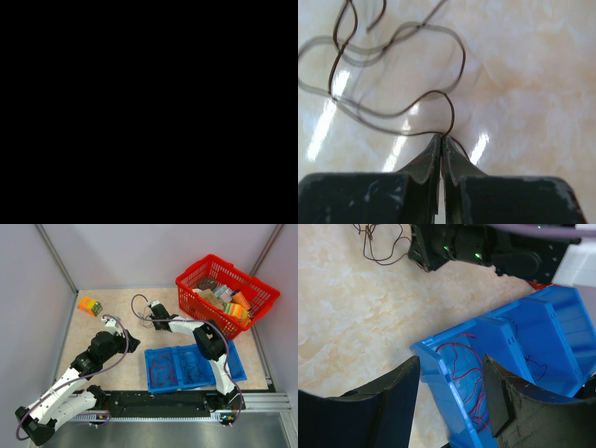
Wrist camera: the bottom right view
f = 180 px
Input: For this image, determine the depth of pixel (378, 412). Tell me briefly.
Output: In camera coordinates, pixel (378, 412) has a depth of 66 mm.
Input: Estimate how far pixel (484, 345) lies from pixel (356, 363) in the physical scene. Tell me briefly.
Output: In the real scene, pixel (356, 363) and pixel (484, 345) are separated by 243 mm, point to point.
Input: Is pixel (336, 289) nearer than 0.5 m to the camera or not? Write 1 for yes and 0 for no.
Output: 1
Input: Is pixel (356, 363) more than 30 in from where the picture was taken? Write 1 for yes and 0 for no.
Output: 0
